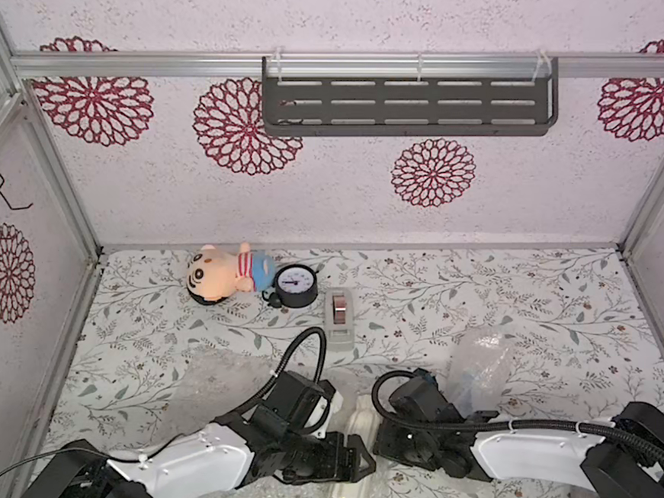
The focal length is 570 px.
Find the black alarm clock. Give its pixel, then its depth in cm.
(294, 285), 114.0 cm
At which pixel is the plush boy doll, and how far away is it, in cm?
(213, 276), 108.3 cm
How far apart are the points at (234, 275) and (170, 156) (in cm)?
26.2
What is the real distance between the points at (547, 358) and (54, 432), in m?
0.889
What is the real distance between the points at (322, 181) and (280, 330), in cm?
31.7
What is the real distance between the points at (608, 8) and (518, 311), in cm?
54.2
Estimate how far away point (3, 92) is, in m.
0.950
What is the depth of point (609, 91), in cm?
100.7
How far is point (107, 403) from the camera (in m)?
1.003
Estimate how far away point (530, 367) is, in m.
1.046
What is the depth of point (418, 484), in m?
0.905
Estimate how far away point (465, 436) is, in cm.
68.9
